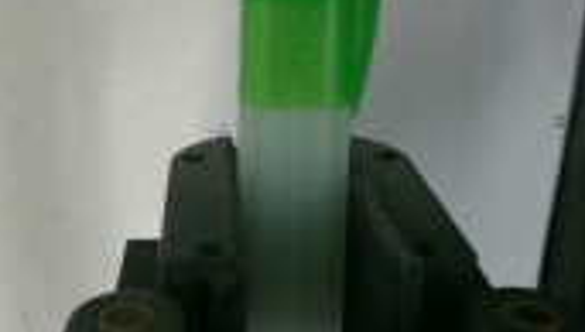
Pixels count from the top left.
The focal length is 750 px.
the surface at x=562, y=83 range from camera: 195 millimeters
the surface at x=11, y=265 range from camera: 164 millimeters
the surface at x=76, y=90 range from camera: 165 millimeters
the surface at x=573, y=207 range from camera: 228 millimeters
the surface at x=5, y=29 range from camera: 159 millimeters
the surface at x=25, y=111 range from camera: 162 millimeters
